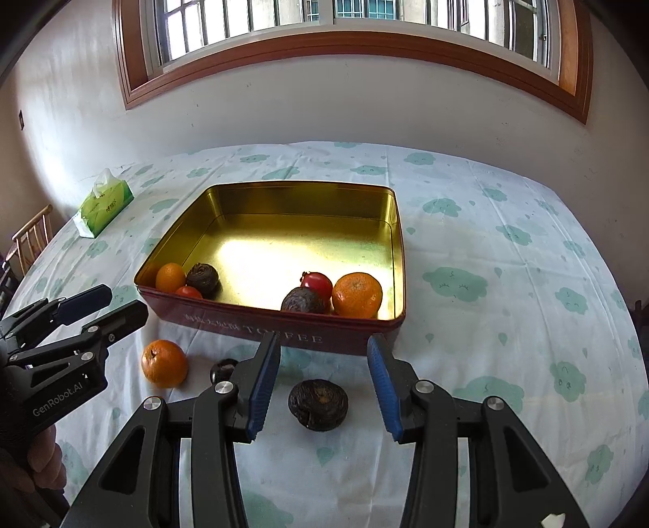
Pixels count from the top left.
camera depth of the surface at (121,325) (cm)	11.4
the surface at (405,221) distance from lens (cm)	29.8
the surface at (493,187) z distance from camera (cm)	37.6
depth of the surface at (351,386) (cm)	17.0
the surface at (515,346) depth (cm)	17.4
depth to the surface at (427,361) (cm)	17.8
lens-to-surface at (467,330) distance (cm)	19.2
